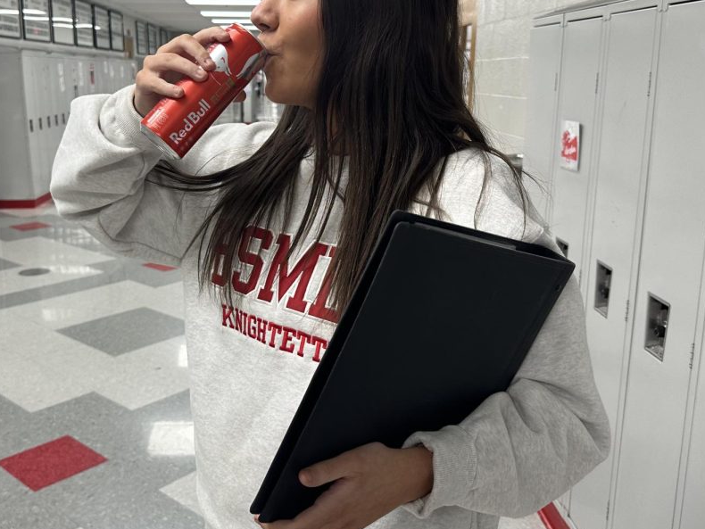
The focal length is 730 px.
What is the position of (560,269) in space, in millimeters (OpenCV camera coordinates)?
(191, 5, 686)

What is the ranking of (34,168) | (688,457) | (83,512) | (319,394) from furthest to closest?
(34,168) > (83,512) > (688,457) > (319,394)

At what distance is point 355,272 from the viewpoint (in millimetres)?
852

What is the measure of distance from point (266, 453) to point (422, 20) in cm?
57

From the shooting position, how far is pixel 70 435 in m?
2.90

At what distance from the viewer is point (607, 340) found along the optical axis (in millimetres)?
2035

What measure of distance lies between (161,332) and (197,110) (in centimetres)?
340

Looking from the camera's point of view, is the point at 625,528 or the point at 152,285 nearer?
the point at 625,528

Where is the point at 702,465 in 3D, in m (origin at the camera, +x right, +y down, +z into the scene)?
(0.73, 0.42, 1.58)

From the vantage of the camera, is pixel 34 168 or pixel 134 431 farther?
pixel 34 168

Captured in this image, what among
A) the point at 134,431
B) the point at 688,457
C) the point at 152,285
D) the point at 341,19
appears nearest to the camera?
the point at 341,19

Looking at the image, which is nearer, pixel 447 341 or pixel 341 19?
pixel 447 341

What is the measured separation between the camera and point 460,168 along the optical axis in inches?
33.9

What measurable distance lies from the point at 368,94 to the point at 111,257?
5.39m

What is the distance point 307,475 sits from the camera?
0.67 metres

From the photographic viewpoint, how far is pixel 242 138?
1.09m

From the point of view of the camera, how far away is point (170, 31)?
18.3 meters

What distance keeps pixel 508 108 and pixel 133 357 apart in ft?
7.55

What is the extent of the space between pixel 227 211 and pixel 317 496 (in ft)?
1.38

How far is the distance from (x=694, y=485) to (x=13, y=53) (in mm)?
7599

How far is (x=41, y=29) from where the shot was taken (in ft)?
28.8

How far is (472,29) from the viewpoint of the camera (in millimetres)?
4258

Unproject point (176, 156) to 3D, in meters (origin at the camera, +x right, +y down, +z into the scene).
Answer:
(-0.22, -0.14, 0.90)
